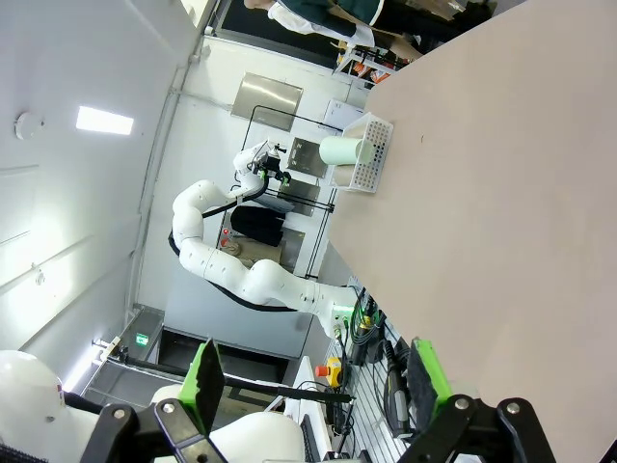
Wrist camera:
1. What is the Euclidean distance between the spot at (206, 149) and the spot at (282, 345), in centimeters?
Straight line: 263.9 cm.
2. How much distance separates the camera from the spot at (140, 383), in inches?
The depth is 125.8 in.
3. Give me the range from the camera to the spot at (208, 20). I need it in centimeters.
374.9 cm from the camera.
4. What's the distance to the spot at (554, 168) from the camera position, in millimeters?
Somewhere near 317 mm.
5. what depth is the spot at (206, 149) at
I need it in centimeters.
It's 409.2 cm away.
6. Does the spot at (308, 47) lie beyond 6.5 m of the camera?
Nope.
